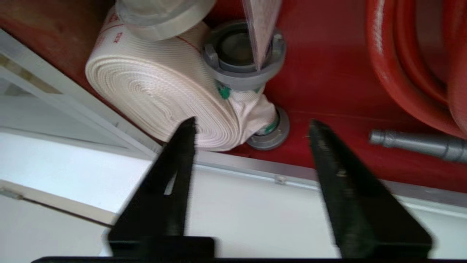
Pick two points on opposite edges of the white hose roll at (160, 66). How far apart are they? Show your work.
True size: about 29.4 cm
Edge pixels: (105, 20), (247, 138)
Apparent size = sqrt((247 - 105)^2 + (138 - 20)^2) = 185 px
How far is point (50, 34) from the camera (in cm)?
28.4
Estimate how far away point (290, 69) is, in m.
0.42
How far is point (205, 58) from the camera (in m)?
0.30
